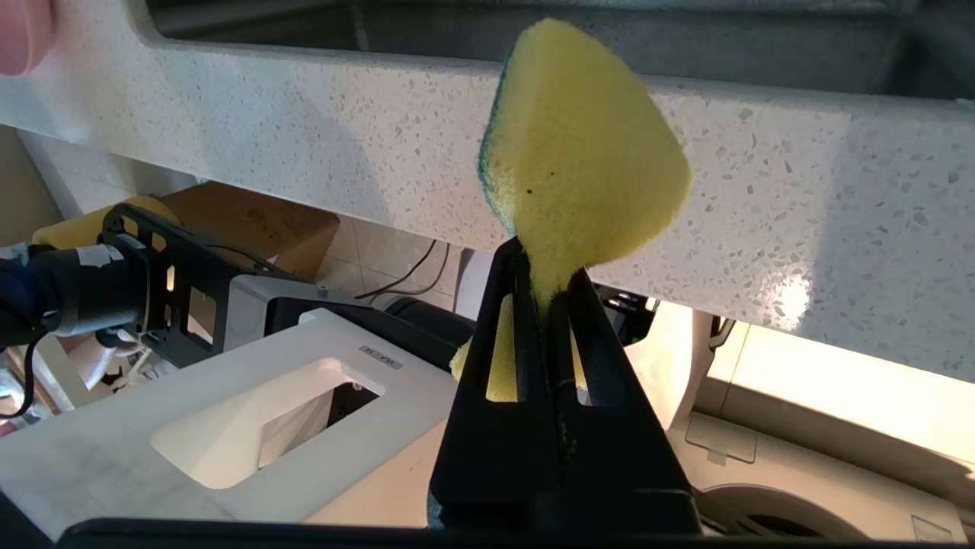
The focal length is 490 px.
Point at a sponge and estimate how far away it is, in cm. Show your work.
Position in the image: (582, 144)
Opposite edges: (499, 82), (629, 254)
Span in the image = √((629 − 499)² + (254 − 82)²) = 216 px
Physical span ≈ 5.7 cm
Depth = focal length × physical span ÷ span in the image = 490 × 5.7 ÷ 216 = 12.9 cm
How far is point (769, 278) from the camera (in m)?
0.21
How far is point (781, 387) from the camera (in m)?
1.14
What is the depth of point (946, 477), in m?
1.04
